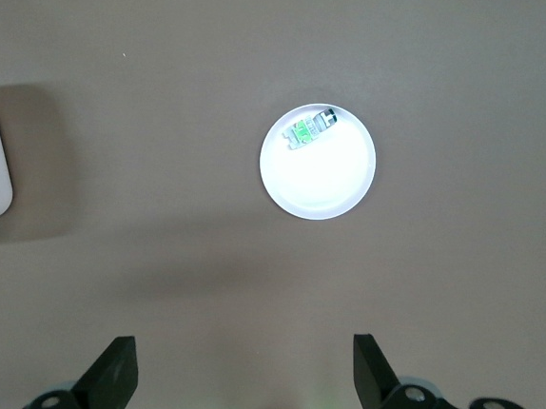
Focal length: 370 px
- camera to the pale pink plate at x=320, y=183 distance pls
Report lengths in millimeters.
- 607 mm
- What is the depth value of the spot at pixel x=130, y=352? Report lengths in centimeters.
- 14.4 cm
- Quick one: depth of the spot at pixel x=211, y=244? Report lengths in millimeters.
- 629 mm
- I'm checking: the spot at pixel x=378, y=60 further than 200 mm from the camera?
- yes
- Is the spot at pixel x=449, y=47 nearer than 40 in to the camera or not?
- yes
